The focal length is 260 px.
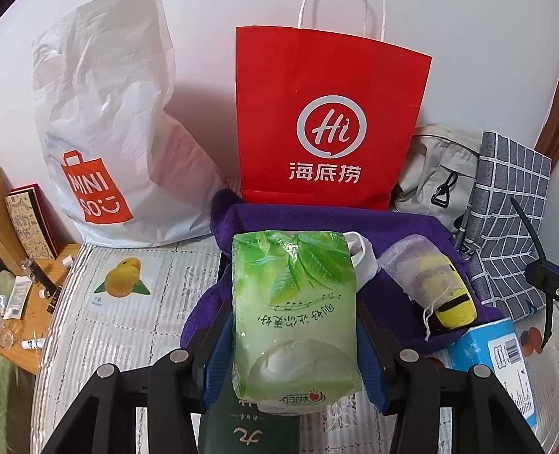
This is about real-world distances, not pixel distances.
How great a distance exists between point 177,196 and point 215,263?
0.103 meters

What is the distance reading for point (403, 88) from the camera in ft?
0.819

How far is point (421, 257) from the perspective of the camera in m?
0.298

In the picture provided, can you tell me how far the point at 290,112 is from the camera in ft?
0.908

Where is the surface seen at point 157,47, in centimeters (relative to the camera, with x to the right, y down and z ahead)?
(-11.2, -16.3, 17.3)

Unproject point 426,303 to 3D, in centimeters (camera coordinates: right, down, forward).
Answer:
(16.9, 8.7, 25.3)

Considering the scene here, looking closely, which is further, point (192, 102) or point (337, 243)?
point (192, 102)

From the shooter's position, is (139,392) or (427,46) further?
(427,46)

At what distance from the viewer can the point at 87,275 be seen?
0.297m

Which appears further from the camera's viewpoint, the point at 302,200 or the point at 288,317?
the point at 302,200

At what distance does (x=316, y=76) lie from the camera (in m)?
0.246

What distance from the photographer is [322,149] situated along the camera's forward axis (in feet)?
1.018

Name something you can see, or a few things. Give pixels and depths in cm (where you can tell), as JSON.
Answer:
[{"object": "red paper bag", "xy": [327, 117], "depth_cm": 28.0}, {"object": "purple towel", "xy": [403, 234]}, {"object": "fruit-print cover", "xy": [129, 327], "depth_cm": 25.5}, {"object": "green tissue pack", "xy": [293, 318], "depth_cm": 9.2}]

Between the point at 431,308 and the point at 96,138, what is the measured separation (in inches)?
15.46

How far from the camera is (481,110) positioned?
1.189 feet

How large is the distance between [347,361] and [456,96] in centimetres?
49.8

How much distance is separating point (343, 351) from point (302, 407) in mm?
30

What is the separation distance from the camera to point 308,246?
0.108m
